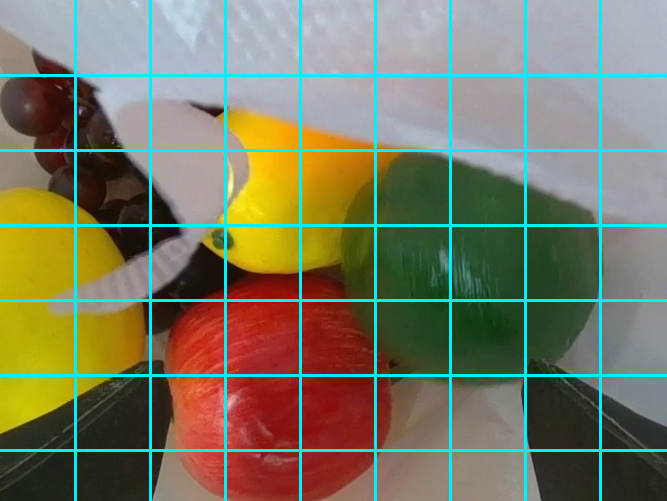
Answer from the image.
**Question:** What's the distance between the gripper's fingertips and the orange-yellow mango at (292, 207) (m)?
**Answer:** 0.058 m

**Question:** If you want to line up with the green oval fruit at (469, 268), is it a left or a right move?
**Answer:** Right

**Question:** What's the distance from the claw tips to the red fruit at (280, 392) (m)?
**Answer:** 0.042 m

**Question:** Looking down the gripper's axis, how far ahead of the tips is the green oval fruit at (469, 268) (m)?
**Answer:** 0.027 m

